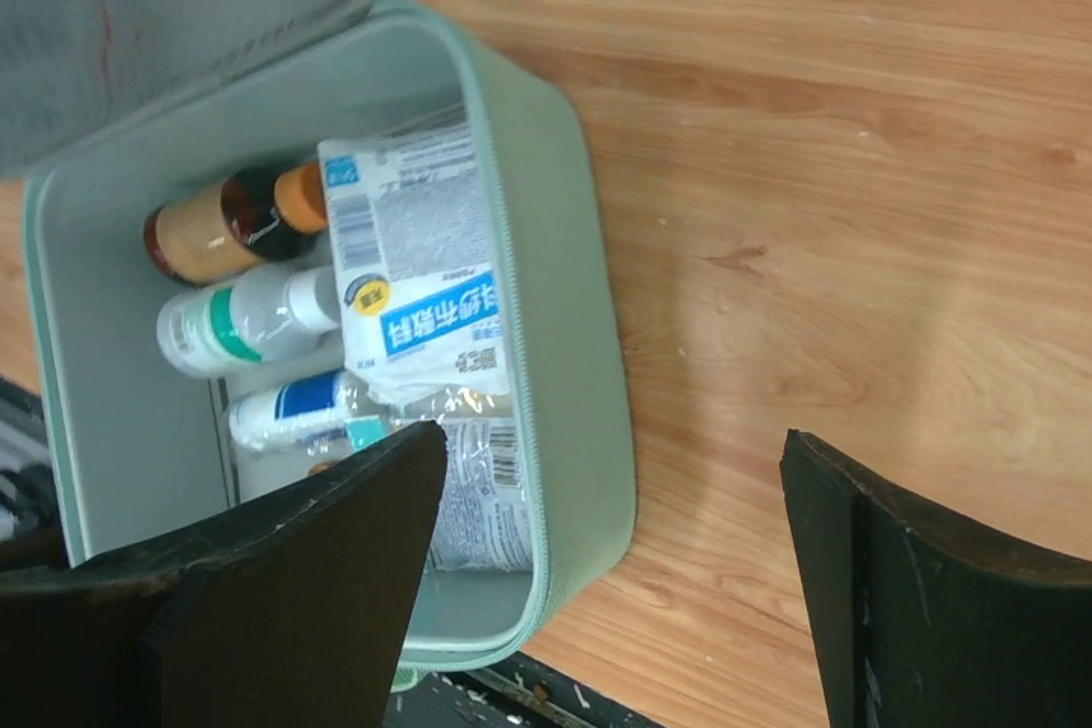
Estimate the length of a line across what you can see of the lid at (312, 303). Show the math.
Real span ≈ 2.8 cm
Opposite edges: (308, 270), (317, 333)
Span in the image = sqrt((317 - 308)^2 + (333 - 270)^2) = 64 px
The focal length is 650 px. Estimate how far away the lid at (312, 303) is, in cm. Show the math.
Distance = focal length * real span / span in the image = 650 * 2.8 / 64 = 28.4 cm
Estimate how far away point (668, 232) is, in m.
0.266
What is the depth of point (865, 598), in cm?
9.2
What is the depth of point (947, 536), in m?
0.082
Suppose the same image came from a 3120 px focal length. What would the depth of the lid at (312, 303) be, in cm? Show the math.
Distance = focal length * real span / span in the image = 3120 * 2.8 / 64 = 136.5 cm
